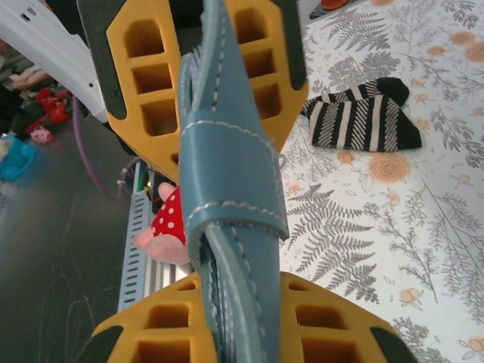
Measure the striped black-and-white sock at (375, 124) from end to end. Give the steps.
Actual size: about 12.7 cm
Edge pixels: (311, 130), (411, 121)
Size in pixels = sqrt((411 - 311)^2 + (130 - 121)^2) = 100 px
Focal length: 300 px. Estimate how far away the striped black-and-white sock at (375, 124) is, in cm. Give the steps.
Distance from the camera = focal length * actual size / size in pixels = 300 * 12.7 / 100 = 38.1 cm
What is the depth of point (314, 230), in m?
0.37
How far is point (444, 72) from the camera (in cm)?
41.4
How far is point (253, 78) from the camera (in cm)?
9.5
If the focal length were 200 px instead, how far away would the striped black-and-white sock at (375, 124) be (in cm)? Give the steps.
Distance from the camera = focal length * actual size / size in pixels = 200 * 12.7 / 100 = 25.4 cm
